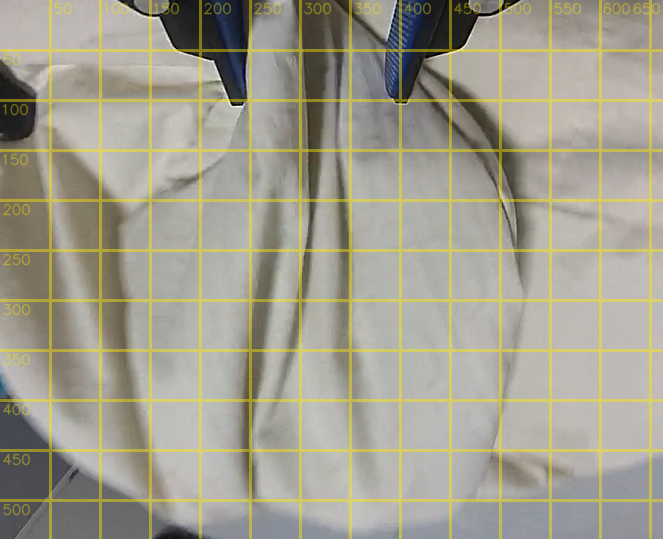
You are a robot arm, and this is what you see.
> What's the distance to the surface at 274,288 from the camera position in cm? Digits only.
12.7
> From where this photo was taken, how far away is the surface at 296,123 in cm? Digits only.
10.3
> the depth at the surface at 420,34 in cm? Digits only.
7.9
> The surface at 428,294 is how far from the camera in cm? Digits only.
12.7
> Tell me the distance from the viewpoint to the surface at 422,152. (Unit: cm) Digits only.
11.3
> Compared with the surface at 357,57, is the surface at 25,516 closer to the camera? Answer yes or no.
no
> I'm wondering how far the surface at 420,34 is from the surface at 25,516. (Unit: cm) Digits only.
258.3
